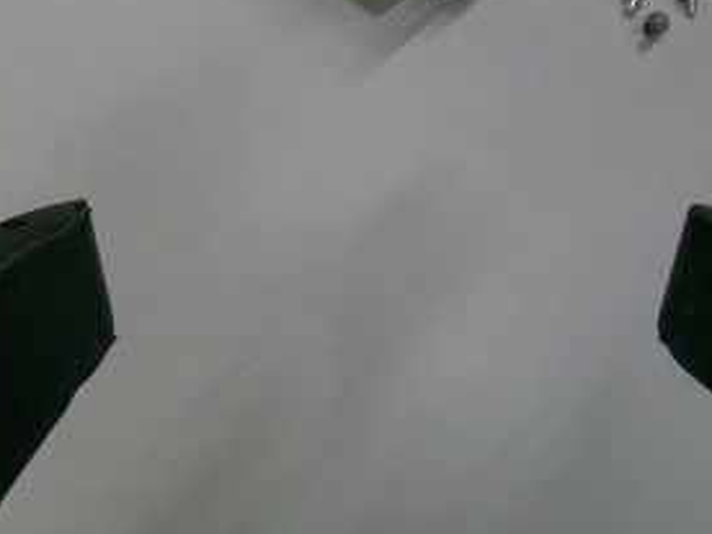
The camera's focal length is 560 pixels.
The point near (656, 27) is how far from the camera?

Approximately 0.217 meters.

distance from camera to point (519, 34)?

It's about 0.216 meters away.

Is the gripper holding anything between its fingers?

No, nothing is held.

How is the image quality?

Dim and somewhat blurry.

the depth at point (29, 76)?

Estimated at 0.195 meters.

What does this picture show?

Two dark gripper fingers are spread apart over a mostly bare pale grey surface, with a few small metal pieces at the top right and part of a greenish object at the top edge.

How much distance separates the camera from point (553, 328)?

It's 0.177 meters away.

